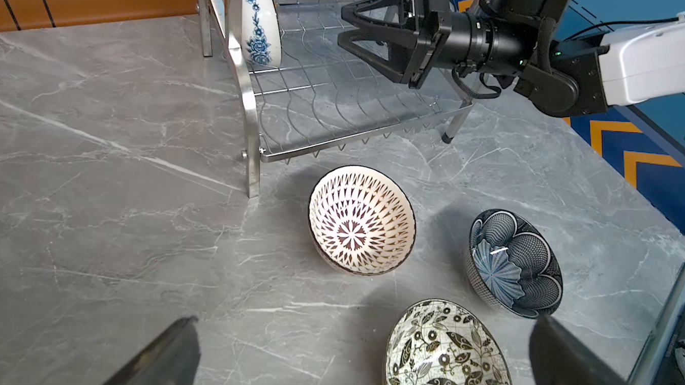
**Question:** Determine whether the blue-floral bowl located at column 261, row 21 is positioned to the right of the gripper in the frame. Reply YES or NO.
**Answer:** NO

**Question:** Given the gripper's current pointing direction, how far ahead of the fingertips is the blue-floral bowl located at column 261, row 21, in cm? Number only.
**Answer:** 34.5

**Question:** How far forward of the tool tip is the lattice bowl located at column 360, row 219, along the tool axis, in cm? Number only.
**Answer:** 25.1

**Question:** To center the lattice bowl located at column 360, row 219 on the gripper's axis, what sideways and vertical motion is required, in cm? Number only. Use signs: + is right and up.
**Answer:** (-0.8, -16.4)

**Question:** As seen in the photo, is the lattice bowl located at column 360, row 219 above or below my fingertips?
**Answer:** above

